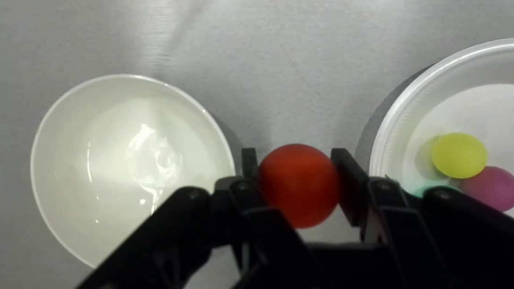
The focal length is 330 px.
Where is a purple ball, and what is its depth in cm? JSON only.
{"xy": [492, 187], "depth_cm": 26.8}
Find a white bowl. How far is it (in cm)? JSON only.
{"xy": [131, 143], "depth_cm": 33.4}
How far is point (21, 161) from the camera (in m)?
0.369
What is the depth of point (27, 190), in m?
0.374
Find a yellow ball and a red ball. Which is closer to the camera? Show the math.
Yellow ball: pixel (457, 149), depth ≈ 27.6 cm
Red ball: pixel (298, 174), depth ≈ 14.9 cm
Compare the depths: 14.9 < 27.6
Answer: red ball
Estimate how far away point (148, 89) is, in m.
0.284
